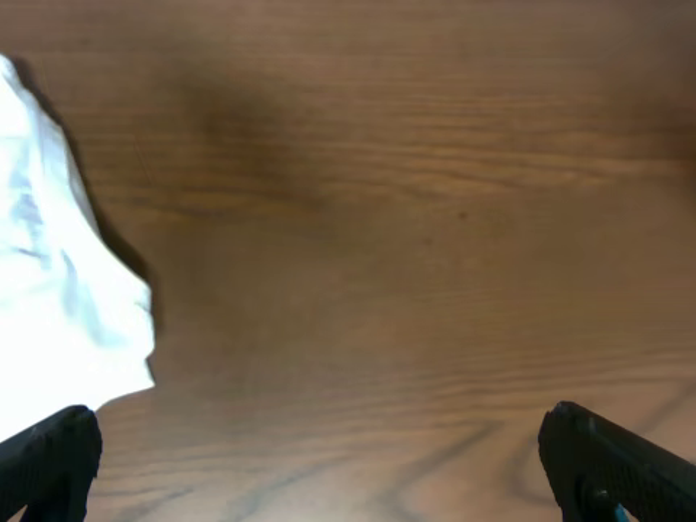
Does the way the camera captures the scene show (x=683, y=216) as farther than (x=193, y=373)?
Yes

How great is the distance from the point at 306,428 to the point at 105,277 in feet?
0.55

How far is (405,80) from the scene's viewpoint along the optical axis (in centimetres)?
41.1

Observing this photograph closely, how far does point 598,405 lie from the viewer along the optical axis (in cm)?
38.4

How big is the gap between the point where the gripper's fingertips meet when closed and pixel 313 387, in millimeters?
246

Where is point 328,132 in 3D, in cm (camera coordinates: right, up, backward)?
(-1.7, 10.4, -38.3)

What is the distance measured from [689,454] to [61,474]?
468 millimetres

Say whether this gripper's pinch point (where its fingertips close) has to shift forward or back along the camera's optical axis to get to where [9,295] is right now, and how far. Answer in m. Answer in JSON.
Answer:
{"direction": "forward", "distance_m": 0.154}

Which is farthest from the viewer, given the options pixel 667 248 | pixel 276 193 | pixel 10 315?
pixel 667 248

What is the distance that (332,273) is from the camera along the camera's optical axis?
35.7 centimetres

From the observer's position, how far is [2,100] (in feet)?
0.95

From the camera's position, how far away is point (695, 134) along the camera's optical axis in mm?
476

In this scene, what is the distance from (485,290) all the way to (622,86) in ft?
0.86

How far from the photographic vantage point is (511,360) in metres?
0.38

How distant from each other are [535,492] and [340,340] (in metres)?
0.18

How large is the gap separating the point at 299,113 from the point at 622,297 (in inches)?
12.36

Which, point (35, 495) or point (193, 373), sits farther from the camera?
point (193, 373)

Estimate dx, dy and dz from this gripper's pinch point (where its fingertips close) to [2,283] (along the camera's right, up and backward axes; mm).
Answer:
(-187, 21, -155)

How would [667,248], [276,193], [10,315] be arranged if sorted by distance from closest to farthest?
[10,315], [276,193], [667,248]

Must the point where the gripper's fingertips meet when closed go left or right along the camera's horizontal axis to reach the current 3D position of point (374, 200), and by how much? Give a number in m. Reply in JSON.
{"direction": "right", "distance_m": 0.027}

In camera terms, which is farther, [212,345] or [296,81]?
[296,81]

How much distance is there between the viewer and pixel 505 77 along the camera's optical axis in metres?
0.44

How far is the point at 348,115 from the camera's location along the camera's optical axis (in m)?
0.39

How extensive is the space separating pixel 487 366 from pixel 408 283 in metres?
0.09

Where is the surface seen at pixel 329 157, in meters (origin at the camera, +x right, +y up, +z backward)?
(-0.015, 0.083, -0.378)

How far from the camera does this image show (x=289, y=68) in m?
0.39

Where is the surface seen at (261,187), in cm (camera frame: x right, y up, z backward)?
(-6.7, 5.6, -35.9)
